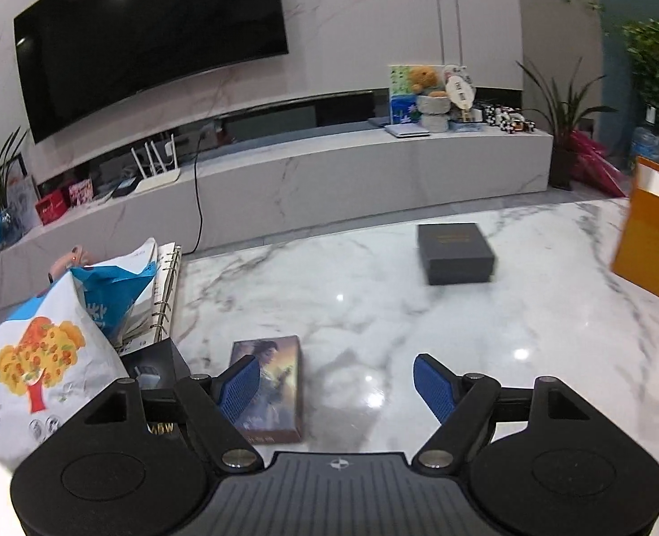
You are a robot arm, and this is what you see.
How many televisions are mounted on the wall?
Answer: One
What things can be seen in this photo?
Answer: There is a marble table with dark boxes, an illustrated box, a snack bag and a spiral notebook, with a wall-mounted TV, a white router and potted plants behind it.
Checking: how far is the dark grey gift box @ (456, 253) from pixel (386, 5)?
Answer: ~134.7 centimeters.
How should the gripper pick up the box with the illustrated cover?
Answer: Grip it gently by its two opposite long sides and lift it straight up, without squeezing hard enough to dent it.
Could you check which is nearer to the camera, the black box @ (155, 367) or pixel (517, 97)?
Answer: The black box @ (155, 367).
